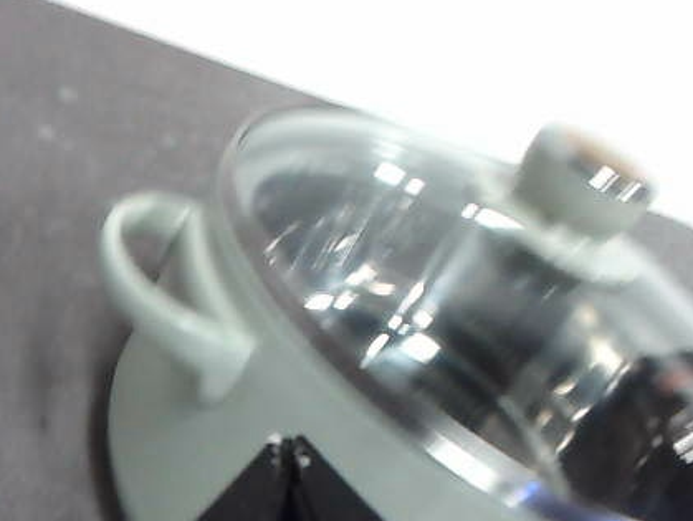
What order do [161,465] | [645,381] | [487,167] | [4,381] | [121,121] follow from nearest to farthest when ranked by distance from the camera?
[161,465]
[487,167]
[4,381]
[645,381]
[121,121]

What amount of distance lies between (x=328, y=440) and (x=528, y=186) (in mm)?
124

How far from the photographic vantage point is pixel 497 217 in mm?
270

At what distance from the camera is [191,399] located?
223mm

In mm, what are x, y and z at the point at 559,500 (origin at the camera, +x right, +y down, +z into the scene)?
(53, 60, 190)

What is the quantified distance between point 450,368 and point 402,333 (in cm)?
2.9

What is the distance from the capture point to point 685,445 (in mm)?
289

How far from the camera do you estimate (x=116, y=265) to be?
0.676ft

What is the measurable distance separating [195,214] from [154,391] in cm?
6.1

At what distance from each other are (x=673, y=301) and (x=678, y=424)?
0.072 meters

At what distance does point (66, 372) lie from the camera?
0.322 metres

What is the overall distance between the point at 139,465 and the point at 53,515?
0.050 metres

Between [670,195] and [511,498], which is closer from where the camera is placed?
[511,498]

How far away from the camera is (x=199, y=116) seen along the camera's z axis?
610 millimetres

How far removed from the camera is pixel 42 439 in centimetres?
28.8

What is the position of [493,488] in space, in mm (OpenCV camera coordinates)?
(36, 57, 186)

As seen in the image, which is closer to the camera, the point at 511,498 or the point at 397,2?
the point at 511,498

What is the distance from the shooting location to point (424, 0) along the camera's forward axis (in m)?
0.830

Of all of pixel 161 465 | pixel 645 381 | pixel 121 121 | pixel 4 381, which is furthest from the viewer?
pixel 121 121

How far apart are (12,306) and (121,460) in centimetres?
12.5

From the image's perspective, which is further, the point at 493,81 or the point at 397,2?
the point at 493,81

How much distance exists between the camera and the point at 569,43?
0.917m

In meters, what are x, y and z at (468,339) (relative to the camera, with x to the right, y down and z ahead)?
(0.057, 0.037, 0.355)
